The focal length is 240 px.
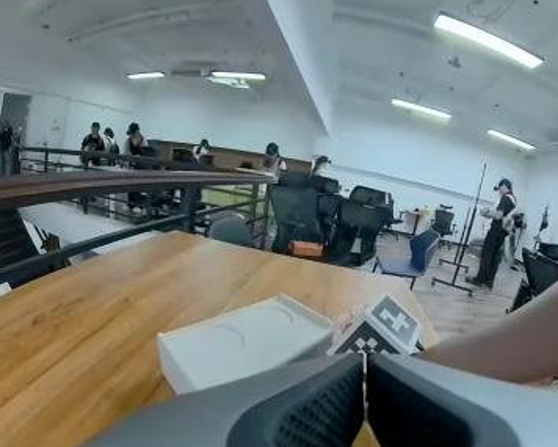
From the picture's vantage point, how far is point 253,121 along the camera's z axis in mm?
6327

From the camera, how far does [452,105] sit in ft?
14.48

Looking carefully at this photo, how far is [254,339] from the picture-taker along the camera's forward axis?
1.217 feet

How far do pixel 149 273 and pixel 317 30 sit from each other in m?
3.38

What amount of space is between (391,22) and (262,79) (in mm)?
3402

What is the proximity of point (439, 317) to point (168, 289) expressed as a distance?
2.53m

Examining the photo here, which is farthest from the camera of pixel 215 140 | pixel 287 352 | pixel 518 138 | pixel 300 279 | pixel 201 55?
pixel 215 140

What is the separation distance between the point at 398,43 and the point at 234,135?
459.7cm

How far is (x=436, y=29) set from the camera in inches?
96.18

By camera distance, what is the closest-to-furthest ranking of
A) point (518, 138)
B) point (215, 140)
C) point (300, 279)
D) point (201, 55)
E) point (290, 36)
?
1. point (300, 279)
2. point (290, 36)
3. point (518, 138)
4. point (201, 55)
5. point (215, 140)

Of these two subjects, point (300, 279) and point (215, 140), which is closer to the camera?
point (300, 279)

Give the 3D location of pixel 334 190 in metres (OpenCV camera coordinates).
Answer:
(0.620, -0.386, 2.678)

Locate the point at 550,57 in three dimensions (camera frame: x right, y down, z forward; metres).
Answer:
(3.645, -2.713, 1.573)

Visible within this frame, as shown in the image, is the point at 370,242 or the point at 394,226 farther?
the point at 394,226

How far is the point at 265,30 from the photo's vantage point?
1815 mm

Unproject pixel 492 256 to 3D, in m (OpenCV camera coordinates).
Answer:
(3.447, 0.523, 2.800)

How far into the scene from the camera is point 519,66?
83.65 inches

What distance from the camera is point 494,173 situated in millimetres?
4400

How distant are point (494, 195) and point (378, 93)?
13.492 feet

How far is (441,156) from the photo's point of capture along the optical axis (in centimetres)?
487.0

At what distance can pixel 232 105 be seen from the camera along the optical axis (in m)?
6.42

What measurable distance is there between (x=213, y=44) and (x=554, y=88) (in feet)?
22.55

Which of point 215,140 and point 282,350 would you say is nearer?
point 282,350
